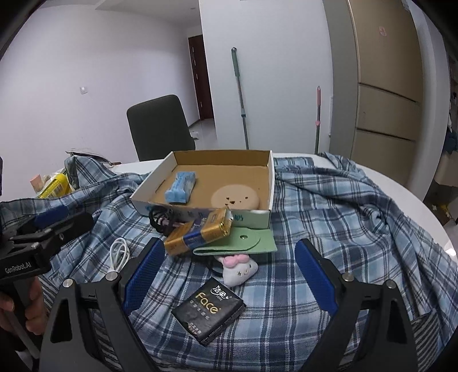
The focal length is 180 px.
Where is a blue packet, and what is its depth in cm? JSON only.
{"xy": [182, 190], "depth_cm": 30.7}
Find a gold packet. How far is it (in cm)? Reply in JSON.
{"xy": [197, 232], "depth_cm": 19.1}
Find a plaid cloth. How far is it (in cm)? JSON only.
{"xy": [329, 217], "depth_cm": 25.2}
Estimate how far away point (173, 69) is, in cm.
262.7
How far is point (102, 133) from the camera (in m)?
1.507
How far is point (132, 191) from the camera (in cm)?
33.6
